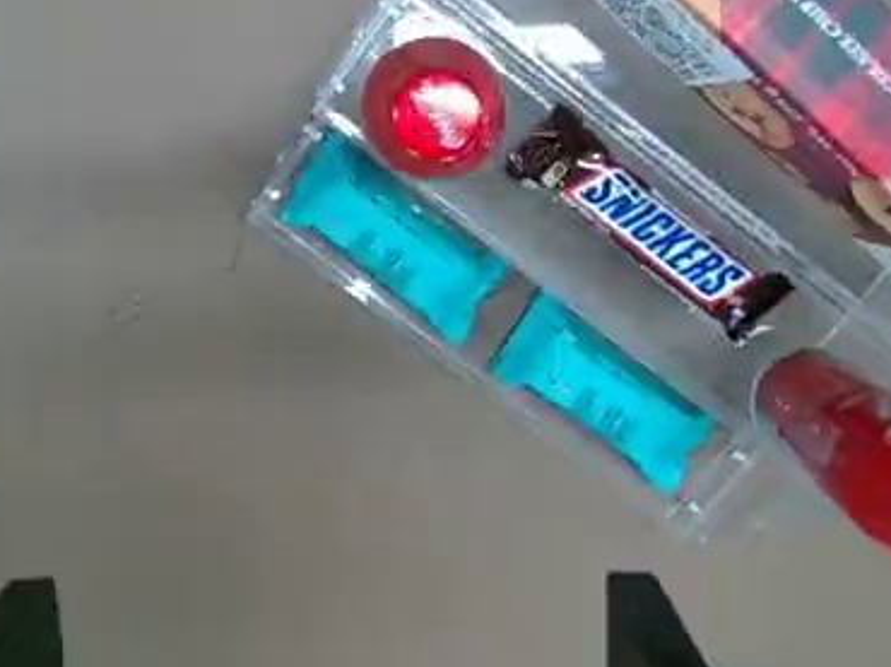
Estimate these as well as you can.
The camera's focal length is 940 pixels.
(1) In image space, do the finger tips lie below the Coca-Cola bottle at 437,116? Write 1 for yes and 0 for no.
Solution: 1.
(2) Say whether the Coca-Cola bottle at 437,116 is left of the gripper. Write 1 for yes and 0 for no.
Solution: 0
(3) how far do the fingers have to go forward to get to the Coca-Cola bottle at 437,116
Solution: The Coca-Cola bottle at 437,116: 11.3cm.
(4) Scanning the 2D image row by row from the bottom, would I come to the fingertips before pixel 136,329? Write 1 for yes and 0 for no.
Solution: 1.
